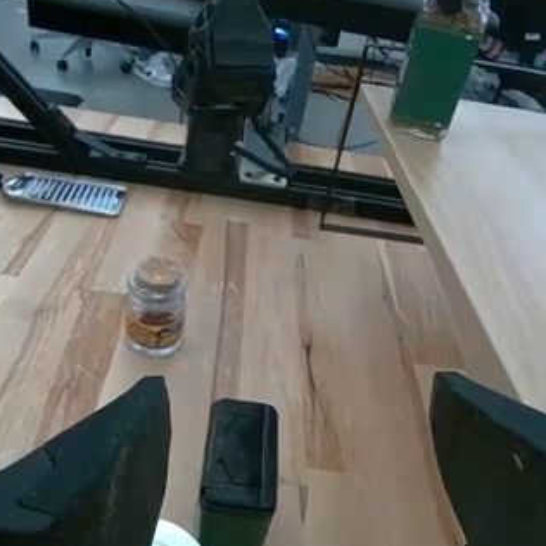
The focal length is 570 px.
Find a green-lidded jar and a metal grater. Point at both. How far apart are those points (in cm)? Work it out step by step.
Green-lidded jar: at (451, 23), depth ≈ 35.8 cm
Metal grater: at (68, 192), depth ≈ 55.3 cm
Offset across the image ≈ 31.7 cm
Depth offset = 55.3 - 35.8 = 19.5 cm
Straight-line distance = √(offset across the image² + depth offset²) = √(31.7² + 19.5²) = 37.2 cm
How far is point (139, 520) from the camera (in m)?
0.083
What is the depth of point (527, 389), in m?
0.199
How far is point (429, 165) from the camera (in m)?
0.364
